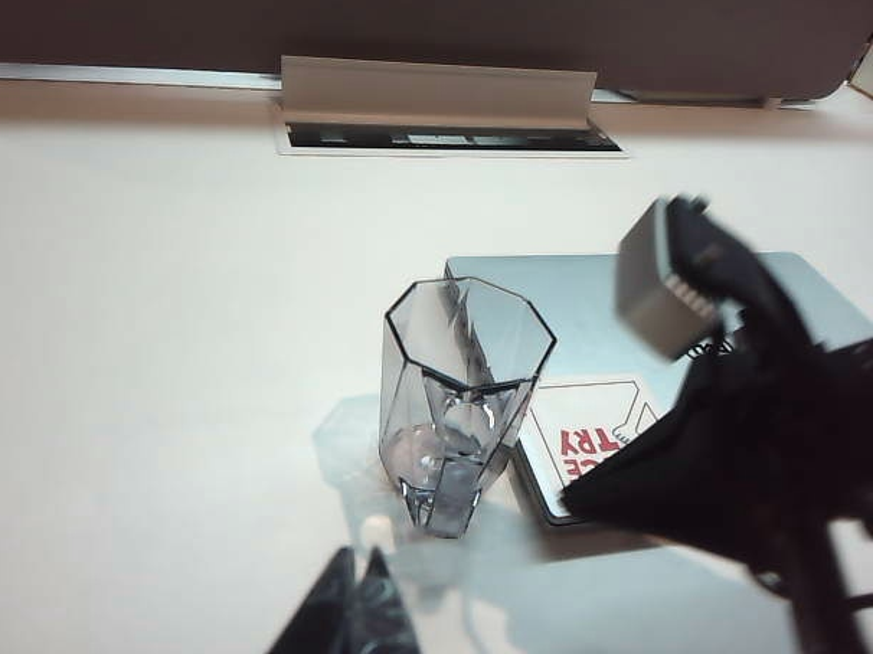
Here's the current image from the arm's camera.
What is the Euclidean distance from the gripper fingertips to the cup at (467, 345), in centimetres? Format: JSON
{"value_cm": 25.9}
